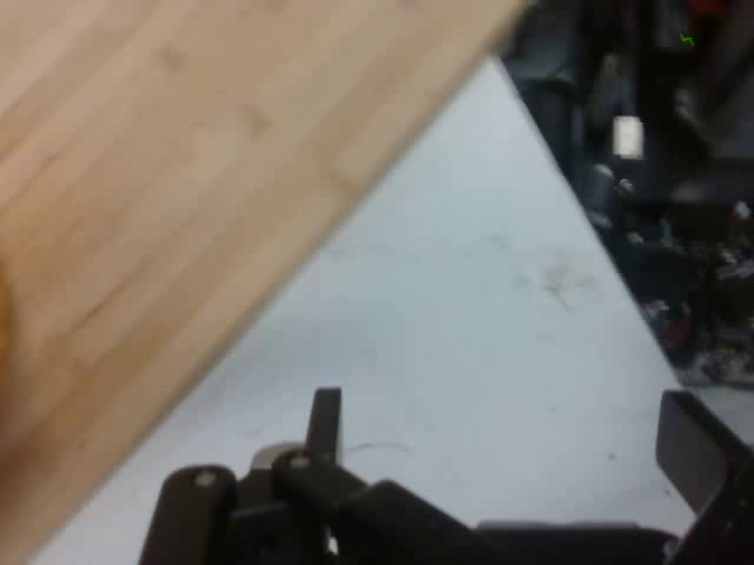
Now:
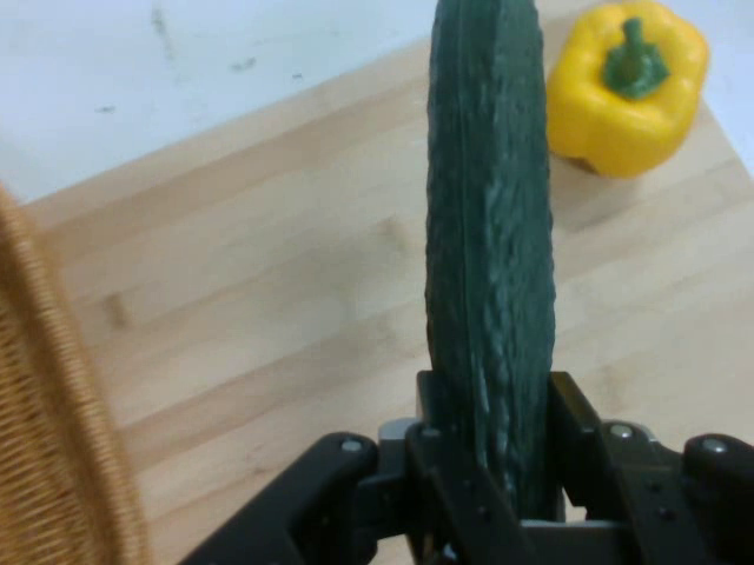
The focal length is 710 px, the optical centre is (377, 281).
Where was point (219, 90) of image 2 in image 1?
out of view
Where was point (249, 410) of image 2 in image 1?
[25, 123]
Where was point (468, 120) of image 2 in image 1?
out of view
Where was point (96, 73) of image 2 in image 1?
out of view
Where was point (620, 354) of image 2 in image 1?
out of view
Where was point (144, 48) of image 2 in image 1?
out of view
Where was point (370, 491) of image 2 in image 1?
moved
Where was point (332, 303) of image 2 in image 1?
[61, 29]
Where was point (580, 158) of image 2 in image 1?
out of view
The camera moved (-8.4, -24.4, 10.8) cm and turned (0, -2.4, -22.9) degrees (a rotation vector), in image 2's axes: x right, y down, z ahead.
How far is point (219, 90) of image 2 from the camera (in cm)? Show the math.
In image 1: out of view, so can't triangulate
Depth ≈ 42.2 cm
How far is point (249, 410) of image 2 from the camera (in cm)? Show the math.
In image 1: (25, 123)
Lens distortion: small
Without the rotation = (25, 123) rotated by (0, 2.4, 22.9) degrees = (147, 9)
Disparity in y = 9 − 410 = -401 px
Pixels from centre = 9 − 281 = -272 px
Depth = (focal length × move down − pixels from centre × move ahead) ÷ disparity = (710 × (-24.4) − (-272) × 10.8) ÷ (-401) = (-17324 − (-2937.6)) ÷ (-401) = -14386.4 ÷ (-401) = 35.9 cm
